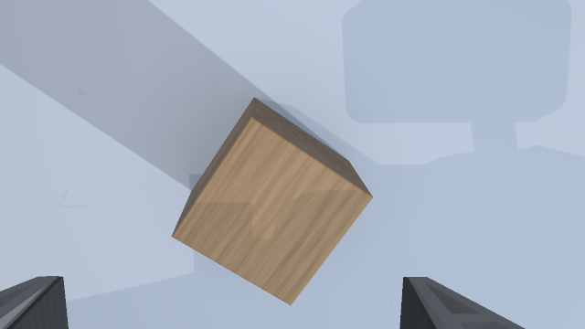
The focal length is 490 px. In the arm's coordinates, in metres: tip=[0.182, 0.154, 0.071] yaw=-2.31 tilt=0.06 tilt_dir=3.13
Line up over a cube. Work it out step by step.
Cube: at (271, 204)
Going straight down, the gripper lands at: (242, 234)
Offset right in the image ≈ 0.009 m
Offset up in the image ≈ 0.009 m
Image right, in the arm's axes = (cos(yaw), sin(yaw)) = (cos(-2.31), sin(-2.31)) = (-0.674, -0.739)
Image up, in the arm's axes = (-sin(yaw), cos(yaw)) = (0.739, -0.674)
Move = offset right * image right + offset up * image up = 0.009 * (-0.674, -0.739) + 0.009 * (0.739, -0.674) = (0.001, -0.013) m
New position = tip + move = (0.182, 0.154) + (0.001, -0.013) = (0.183, 0.141) m
Length of the move = sqrt(0.001^2 + (-0.013)^2) = 0.013 m
Lined up before the move (within 0.02 m)? 0.013 < 0.02, so yes
